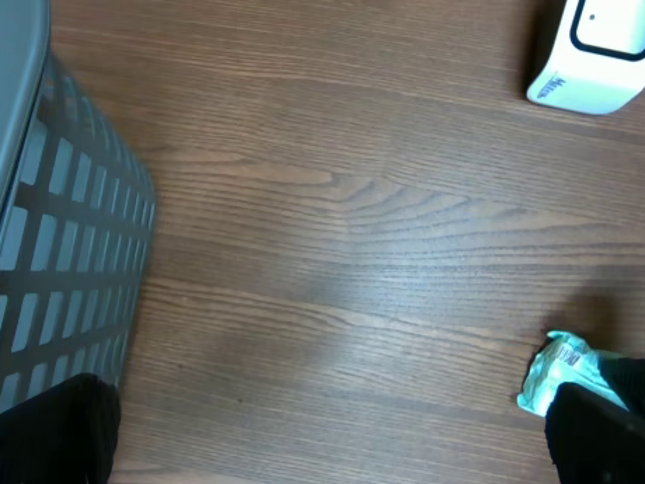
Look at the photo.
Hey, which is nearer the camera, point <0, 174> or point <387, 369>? point <0, 174>
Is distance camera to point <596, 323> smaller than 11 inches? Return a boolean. false
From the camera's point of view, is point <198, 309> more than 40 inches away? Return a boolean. false
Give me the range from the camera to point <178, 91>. 17.0 inches
